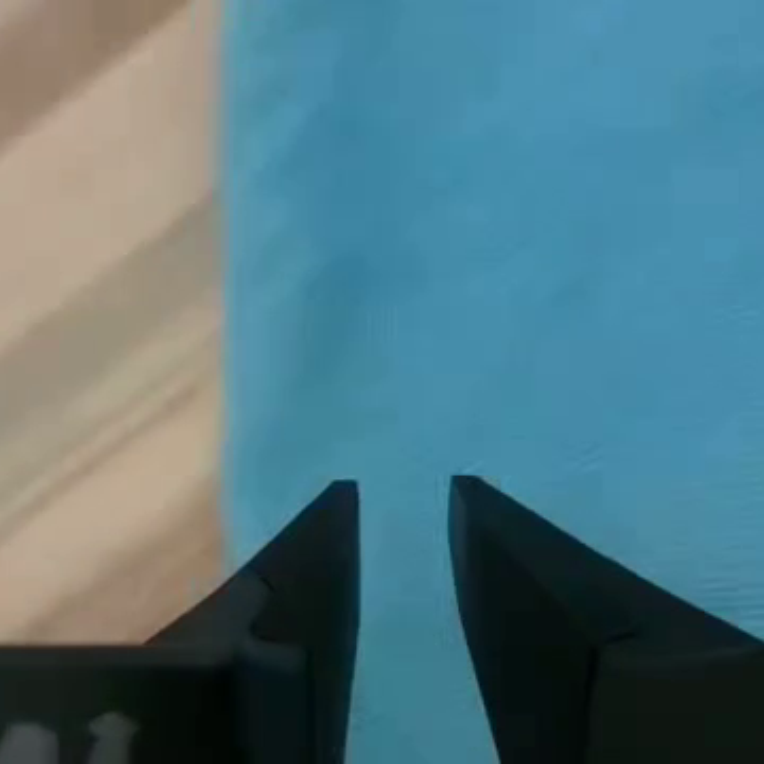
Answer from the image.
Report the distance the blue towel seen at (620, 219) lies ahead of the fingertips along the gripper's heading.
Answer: 5.1 cm
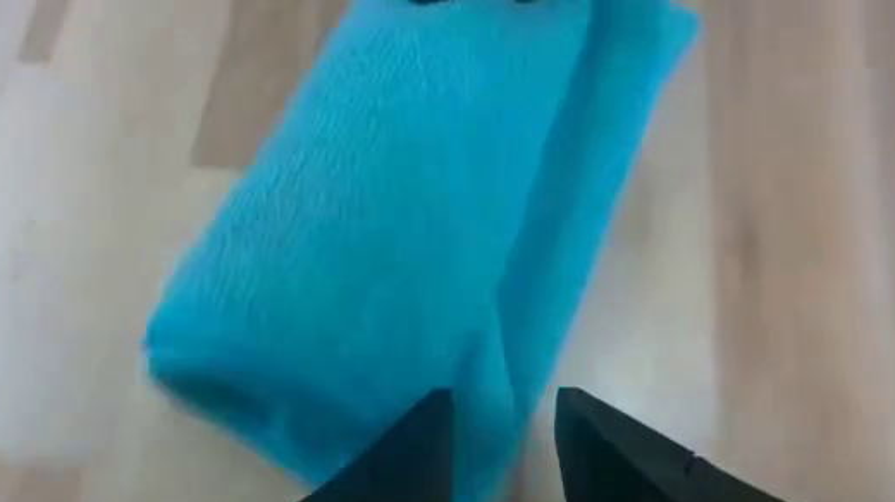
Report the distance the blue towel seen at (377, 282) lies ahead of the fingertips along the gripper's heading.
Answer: 1.7 cm
